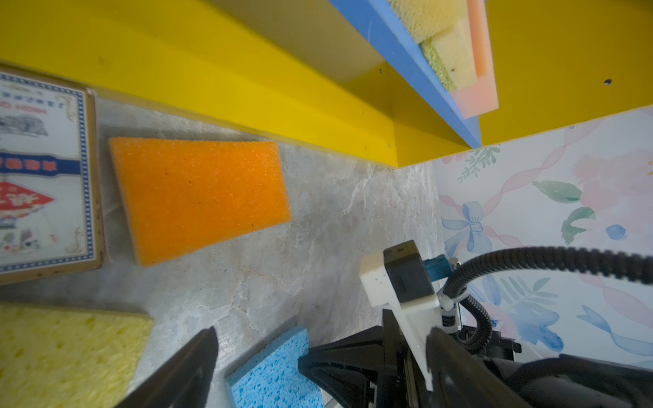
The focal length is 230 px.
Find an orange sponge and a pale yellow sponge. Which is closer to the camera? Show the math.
Orange sponge: at (202, 191), depth ≈ 15.7 cm
Pale yellow sponge: at (71, 353), depth ≈ 10.7 cm
Compare the depths: 10.7 < 15.7
Answer: pale yellow sponge
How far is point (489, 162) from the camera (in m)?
0.648
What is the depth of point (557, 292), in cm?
55.8
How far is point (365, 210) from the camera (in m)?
0.349
